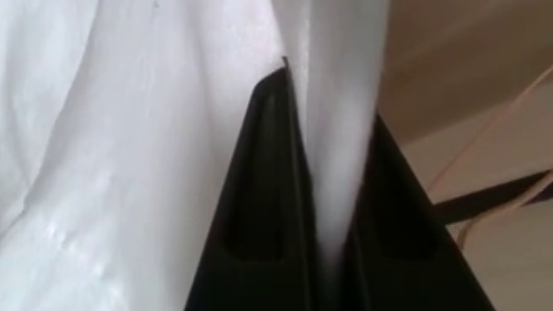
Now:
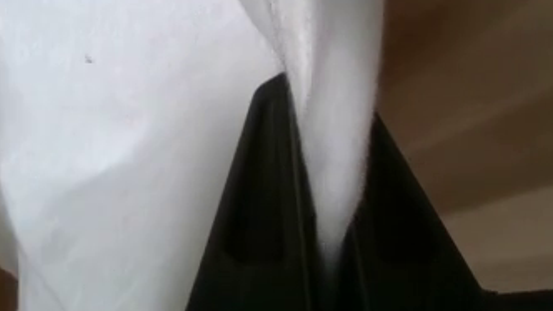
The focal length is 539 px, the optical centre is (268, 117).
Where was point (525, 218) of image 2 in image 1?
[413, 168]
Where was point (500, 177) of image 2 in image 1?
[390, 132]
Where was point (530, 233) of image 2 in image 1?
[418, 181]
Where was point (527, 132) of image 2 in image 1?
[408, 88]
